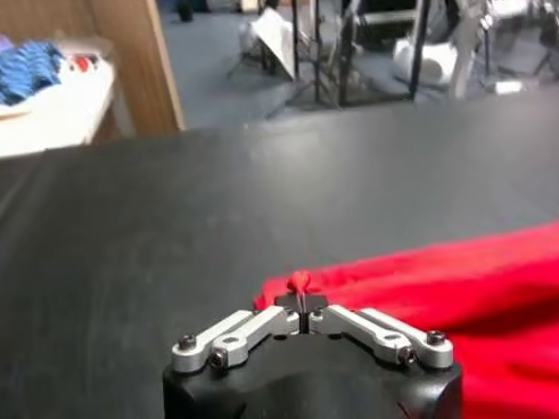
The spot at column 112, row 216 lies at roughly 41 cm from the camera.
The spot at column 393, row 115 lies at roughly 57 cm from the camera.
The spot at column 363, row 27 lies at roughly 364 cm from the camera.
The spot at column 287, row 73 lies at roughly 317 cm from the camera.
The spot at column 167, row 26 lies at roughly 496 cm from the camera.
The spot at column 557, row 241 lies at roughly 32 cm from the camera.
